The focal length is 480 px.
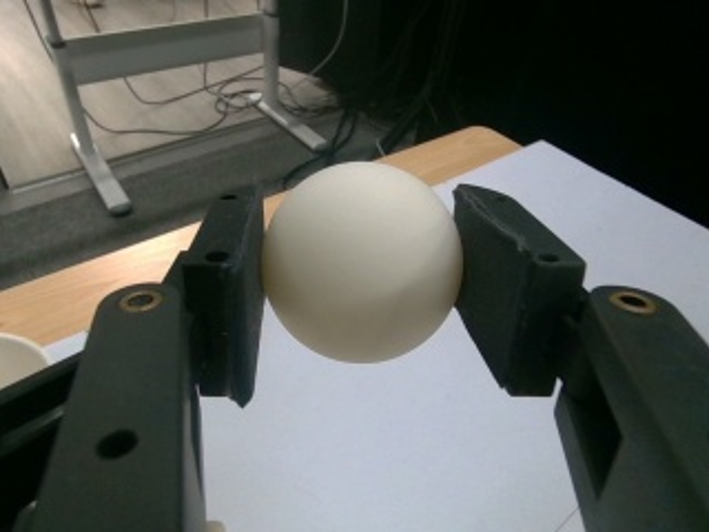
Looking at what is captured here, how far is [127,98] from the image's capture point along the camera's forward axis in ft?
6.78

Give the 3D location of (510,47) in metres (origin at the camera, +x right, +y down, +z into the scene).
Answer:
(0.467, -0.655, 1.465)

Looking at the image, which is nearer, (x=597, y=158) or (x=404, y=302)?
(x=404, y=302)

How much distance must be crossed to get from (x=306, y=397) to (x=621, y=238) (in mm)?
390

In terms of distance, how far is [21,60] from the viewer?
2274 millimetres

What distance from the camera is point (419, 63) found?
67.98 inches

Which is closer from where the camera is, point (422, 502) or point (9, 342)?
point (9, 342)

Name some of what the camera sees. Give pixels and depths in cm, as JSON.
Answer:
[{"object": "white ball", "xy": [362, 260], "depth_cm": 9.9}]

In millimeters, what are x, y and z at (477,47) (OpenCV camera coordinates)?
(382, -682, 1520)

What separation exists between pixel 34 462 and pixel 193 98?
7.623 ft

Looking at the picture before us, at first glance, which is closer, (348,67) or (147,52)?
(147,52)

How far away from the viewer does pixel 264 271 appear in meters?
0.11

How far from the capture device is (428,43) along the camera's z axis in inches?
65.24

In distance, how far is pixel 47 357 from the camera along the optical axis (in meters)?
0.17

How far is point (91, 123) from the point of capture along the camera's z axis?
1.89 meters

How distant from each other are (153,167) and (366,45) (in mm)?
920

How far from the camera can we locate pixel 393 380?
35.8 cm

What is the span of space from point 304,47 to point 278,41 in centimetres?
12.4
